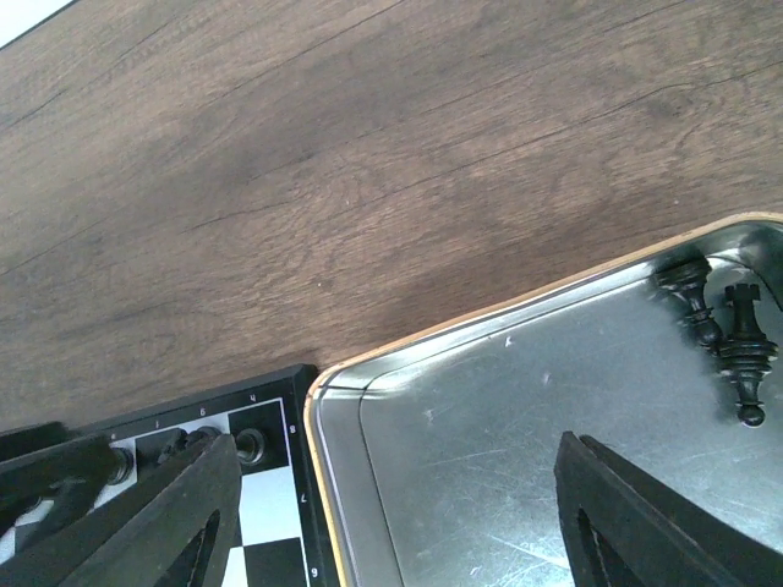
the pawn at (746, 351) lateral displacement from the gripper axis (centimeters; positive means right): 12.7
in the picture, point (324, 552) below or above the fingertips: below
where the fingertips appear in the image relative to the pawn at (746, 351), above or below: below
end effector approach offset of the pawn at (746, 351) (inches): 3.0
